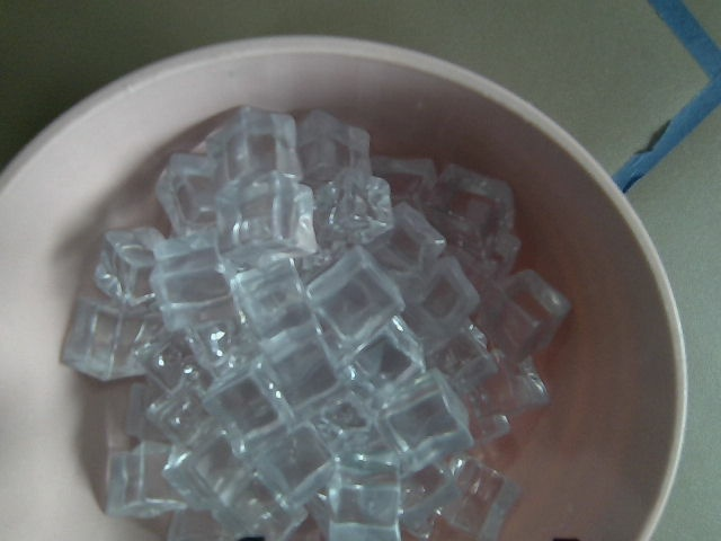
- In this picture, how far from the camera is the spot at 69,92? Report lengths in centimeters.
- Roughly 20.9 centimetres.
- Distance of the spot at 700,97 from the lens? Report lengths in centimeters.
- Roughly 22.1 centimetres.
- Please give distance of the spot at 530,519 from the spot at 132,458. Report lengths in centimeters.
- Roughly 14.3 centimetres.
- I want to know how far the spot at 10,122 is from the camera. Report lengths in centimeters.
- Roughly 21.0 centimetres.
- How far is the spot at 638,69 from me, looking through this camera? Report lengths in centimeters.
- Roughly 21.7 centimetres.
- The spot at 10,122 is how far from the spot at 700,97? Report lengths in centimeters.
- Roughly 28.7 centimetres.
